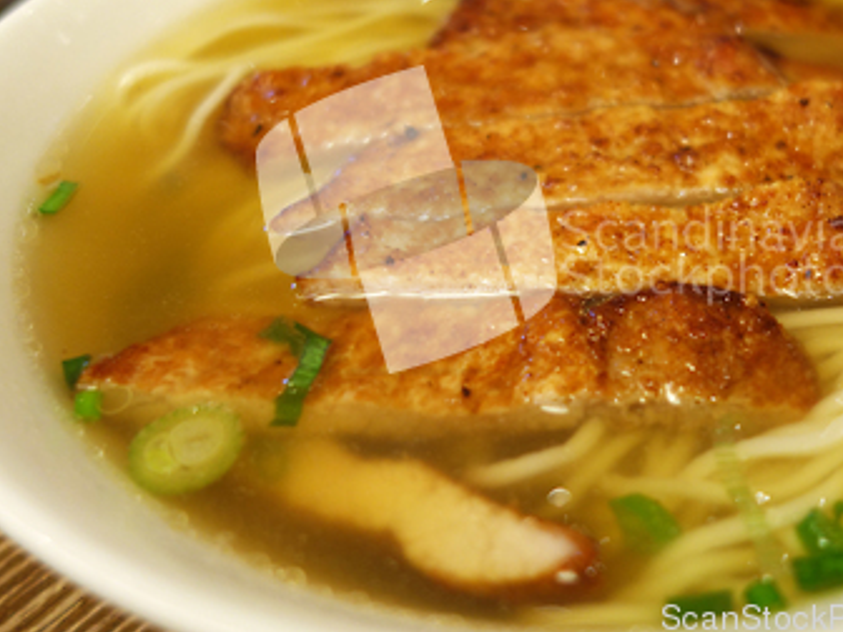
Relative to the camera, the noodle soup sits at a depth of 143 millimeters.
